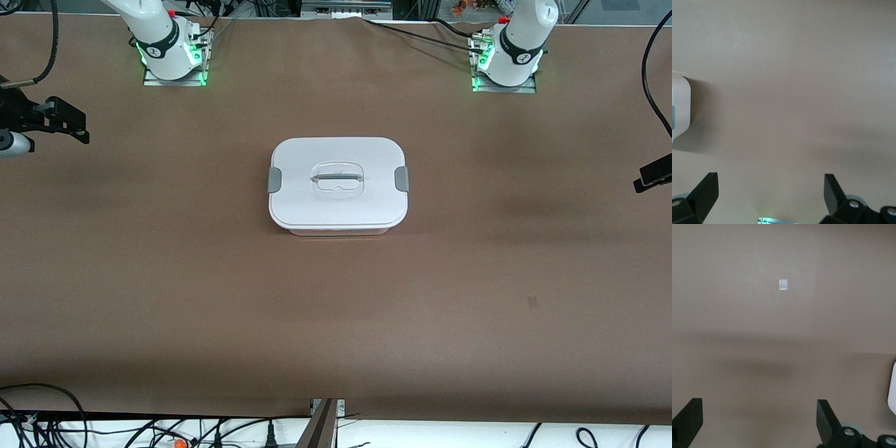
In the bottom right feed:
Operator: How far forward must the end effector still travel before its fingertips come level with the small pale square at (782,284)?
Robot: 15.5 in
Operator: In the wrist camera image, what side-to-side and up-down translation aligns the tool tip with the small pale square at (782,284)?
Robot: right 1.5 in, then up 6.2 in
